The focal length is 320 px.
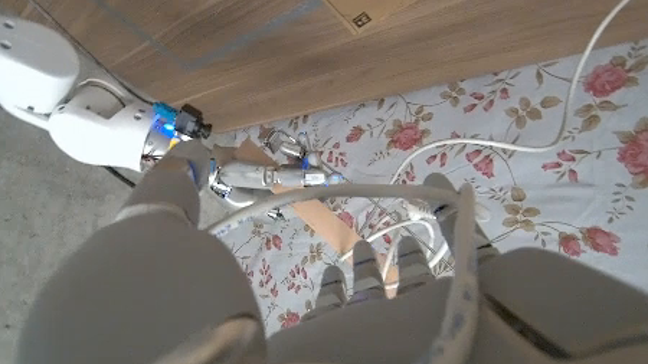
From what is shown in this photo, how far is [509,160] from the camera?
0.565m

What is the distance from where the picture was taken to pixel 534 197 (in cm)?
52.5

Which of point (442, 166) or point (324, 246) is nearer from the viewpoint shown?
point (442, 166)

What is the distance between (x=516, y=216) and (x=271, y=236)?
52.8cm

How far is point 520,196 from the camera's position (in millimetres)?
536

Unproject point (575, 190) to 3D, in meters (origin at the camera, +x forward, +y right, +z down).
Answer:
(0.501, 0.351, 0.015)

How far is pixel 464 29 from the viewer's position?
54.8 centimetres

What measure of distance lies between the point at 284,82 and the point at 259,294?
472 millimetres

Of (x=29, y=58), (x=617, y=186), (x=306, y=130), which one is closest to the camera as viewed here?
(x=29, y=58)

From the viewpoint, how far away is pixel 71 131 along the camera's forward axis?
0.338 meters

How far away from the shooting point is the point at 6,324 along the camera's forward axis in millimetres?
571

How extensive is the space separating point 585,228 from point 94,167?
3.154ft

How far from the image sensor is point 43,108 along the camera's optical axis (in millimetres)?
332

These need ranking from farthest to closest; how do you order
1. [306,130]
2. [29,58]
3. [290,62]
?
[306,130], [290,62], [29,58]

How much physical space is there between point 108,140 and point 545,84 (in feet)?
2.118

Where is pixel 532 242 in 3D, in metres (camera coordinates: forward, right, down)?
(0.503, 0.301, 0.085)

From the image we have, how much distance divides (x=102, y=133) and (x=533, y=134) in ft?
2.022

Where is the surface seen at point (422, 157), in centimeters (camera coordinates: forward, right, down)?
(65.2, 18.5, -4.0)

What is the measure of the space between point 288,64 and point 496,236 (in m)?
0.476

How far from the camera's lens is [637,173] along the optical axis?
1.547 feet

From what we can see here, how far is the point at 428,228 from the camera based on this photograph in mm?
589

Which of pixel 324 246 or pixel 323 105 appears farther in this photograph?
pixel 323 105
